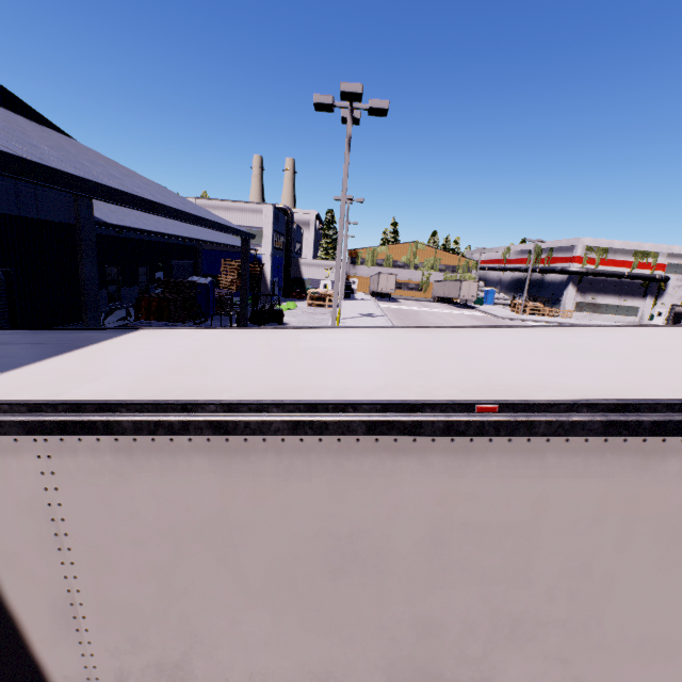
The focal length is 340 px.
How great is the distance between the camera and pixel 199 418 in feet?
7.09

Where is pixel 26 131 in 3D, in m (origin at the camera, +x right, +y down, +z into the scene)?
(-5.79, -3.85, 6.27)

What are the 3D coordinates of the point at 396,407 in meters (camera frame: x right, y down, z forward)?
(0.36, 0.42, 2.17)

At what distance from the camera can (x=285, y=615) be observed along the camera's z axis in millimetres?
2498

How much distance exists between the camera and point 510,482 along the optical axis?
223cm

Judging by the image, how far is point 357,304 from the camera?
42.5 m

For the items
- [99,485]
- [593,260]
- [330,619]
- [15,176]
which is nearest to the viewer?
[99,485]

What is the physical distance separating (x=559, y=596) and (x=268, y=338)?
350 centimetres

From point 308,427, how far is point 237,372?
0.97 metres

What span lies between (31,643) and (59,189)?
14.9 feet

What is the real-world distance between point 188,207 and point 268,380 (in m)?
7.94

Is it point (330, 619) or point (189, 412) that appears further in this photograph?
point (330, 619)

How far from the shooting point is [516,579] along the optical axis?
2395 mm

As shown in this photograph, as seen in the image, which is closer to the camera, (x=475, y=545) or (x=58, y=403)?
(x=58, y=403)

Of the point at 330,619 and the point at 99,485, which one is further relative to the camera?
the point at 330,619

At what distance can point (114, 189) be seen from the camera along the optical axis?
4.87 meters

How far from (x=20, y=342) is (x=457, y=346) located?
501 centimetres

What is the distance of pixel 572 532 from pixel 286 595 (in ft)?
6.69

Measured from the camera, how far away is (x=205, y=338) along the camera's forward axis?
13.6 ft

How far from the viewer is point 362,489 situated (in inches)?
89.0

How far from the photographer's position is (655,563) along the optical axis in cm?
235

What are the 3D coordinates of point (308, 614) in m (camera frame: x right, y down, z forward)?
(-0.24, 2.00, 2.49)

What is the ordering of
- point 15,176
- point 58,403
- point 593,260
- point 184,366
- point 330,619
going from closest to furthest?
point 58,403, point 330,619, point 184,366, point 15,176, point 593,260
